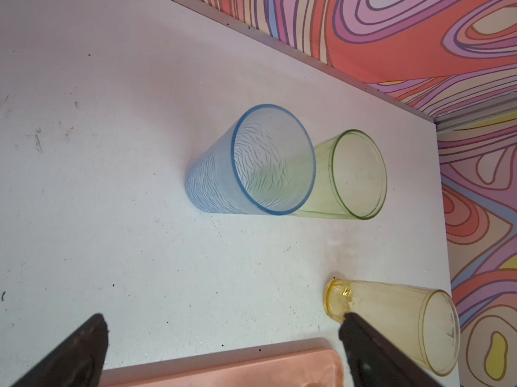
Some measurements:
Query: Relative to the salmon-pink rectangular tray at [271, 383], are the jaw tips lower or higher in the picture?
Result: Higher.
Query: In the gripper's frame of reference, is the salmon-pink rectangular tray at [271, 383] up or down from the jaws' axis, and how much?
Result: Down 26.6cm.
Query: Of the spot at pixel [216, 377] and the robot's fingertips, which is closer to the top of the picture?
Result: The robot's fingertips.
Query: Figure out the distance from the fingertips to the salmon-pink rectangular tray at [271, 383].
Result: 29.7cm.
